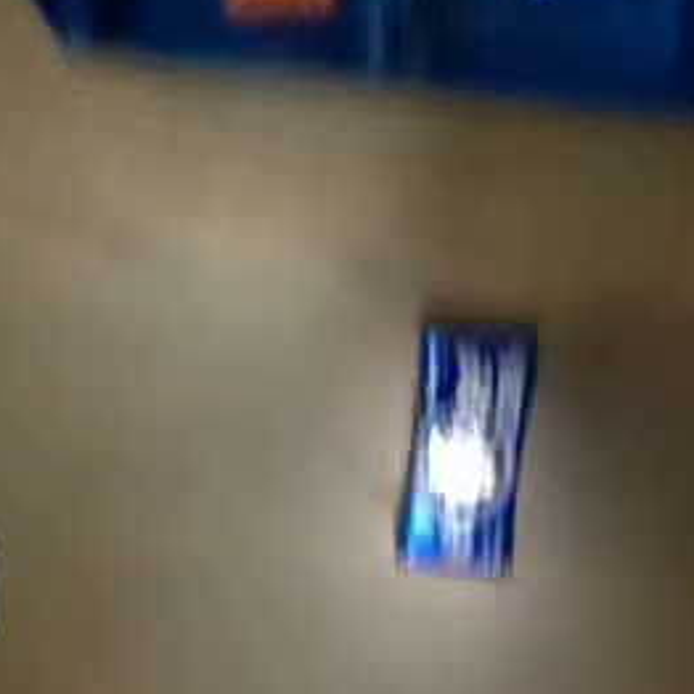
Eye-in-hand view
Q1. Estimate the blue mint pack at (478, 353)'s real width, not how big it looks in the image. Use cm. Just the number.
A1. 3.3

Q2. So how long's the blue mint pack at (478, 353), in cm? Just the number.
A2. 8.1

